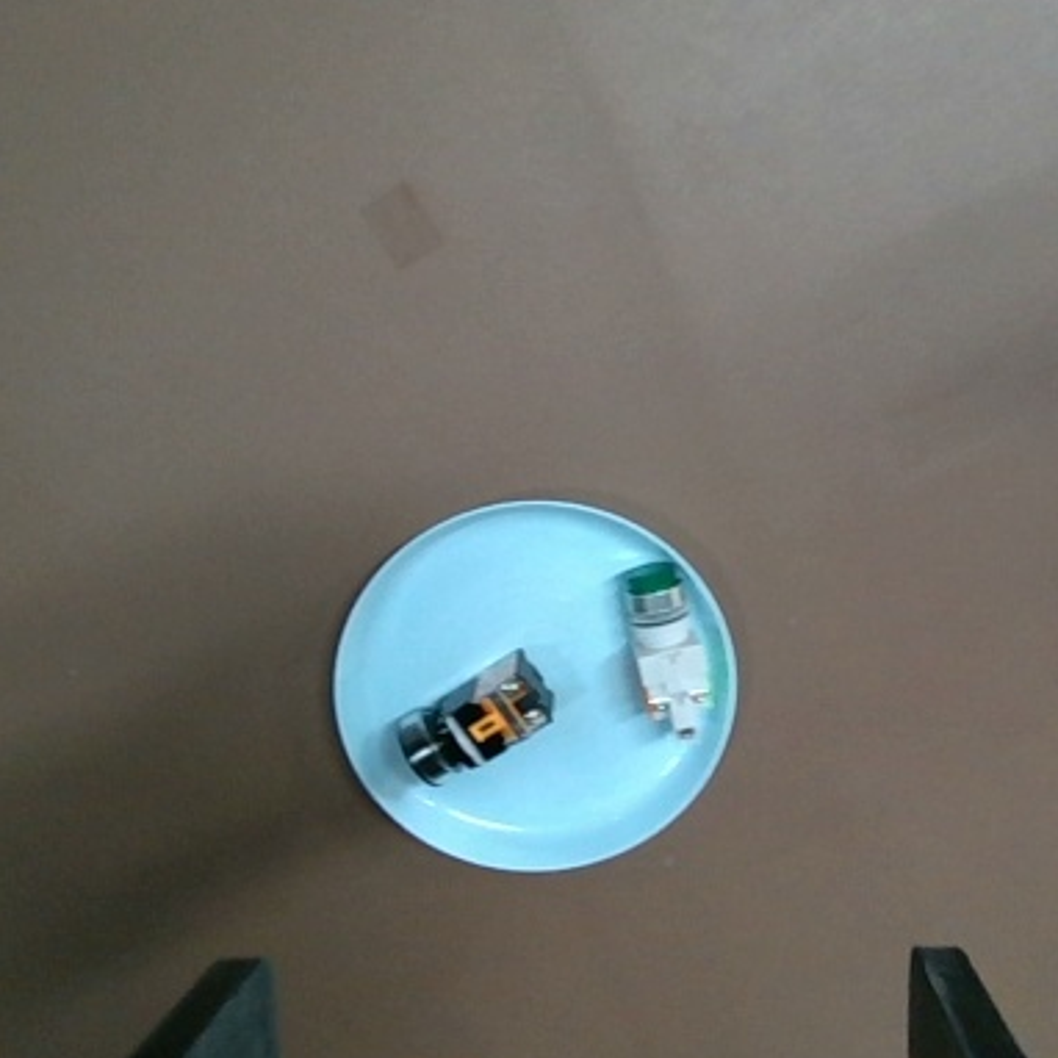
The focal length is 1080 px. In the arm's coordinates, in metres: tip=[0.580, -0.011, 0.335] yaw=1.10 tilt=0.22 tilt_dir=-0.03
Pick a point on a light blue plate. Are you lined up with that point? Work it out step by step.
Light blue plate: at (508, 577)
Where the gripper would land: (574, 501)
Error right in the image ≈ -0.032 m
Error up in the image ≈ -0.036 m
Image right, in the arm's axes = (cos(yaw), sin(yaw)) = (cos(1.10), sin(1.10)) = (0.454, 0.891)
Image up, in the arm's axes = (-sin(yaw), cos(yaw)) = (-0.891, 0.454)
Move = error right · image right + error up · image up = -0.032 · (0.454, 0.891) + (-0.036) · (-0.891, 0.454) = (0.018, -0.045) m
Target = tip + move = (0.580, -0.011) + (0.018, -0.045) = (0.598, -0.056) m
Length of the move = √(0.018² + (-0.045)²) = 0.048 m
Lined up (within 0.02 m)? 0.048 ≥ 0.02, so no
